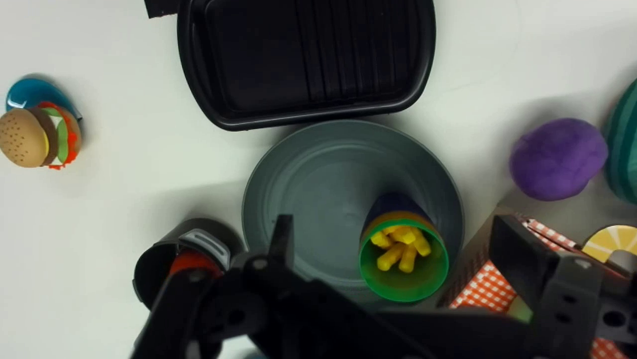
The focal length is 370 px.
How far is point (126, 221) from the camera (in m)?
0.50
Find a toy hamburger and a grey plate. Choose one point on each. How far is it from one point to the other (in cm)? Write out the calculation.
Toy hamburger: at (41, 136), depth: about 40.0 cm
Grey plate: at (346, 161), depth: about 41.5 cm
Gap across the image: about 33.6 cm
Depth gap = 41.5 - 40.0 = 1.5 cm
Distance = sqrt(gap across the image^2 + depth gap^2) = sqrt(33.6^2 + 1.5^2) = 33.6 cm
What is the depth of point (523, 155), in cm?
35.0
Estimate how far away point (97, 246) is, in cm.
51.8
